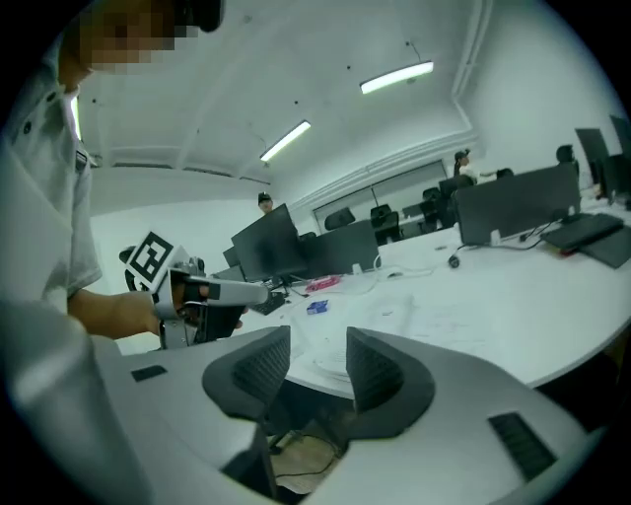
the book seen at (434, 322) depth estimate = 244 millimeters.
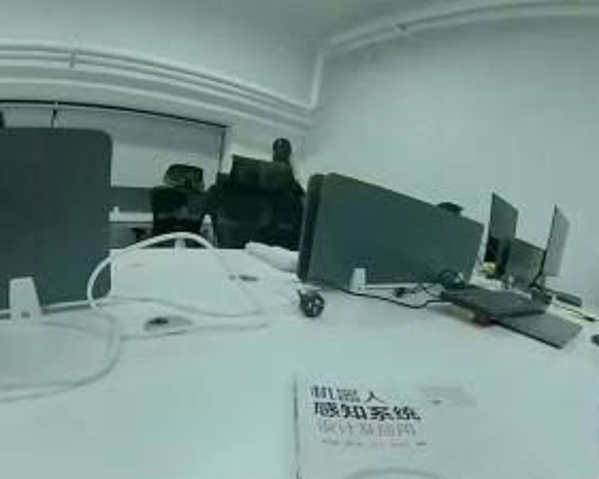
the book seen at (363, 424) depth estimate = 218 millimeters.
